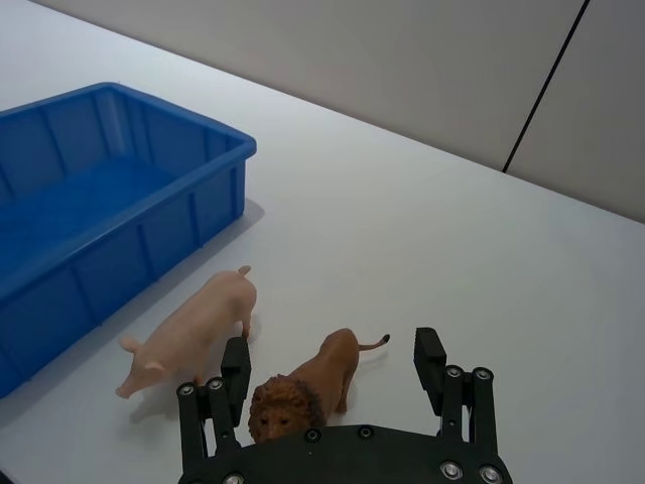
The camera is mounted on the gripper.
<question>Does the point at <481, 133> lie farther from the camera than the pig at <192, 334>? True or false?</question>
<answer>true</answer>
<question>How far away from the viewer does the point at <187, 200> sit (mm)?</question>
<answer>I'd say 279 mm.</answer>
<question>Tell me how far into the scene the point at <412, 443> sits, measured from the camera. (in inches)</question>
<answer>It's roughly 4 in from the lens.</answer>
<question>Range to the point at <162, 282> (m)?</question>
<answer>It's roughly 0.29 m from the lens.</answer>
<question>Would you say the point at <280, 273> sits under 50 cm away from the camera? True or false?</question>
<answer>true</answer>
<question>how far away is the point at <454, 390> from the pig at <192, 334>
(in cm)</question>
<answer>Best guess: 14 cm.</answer>
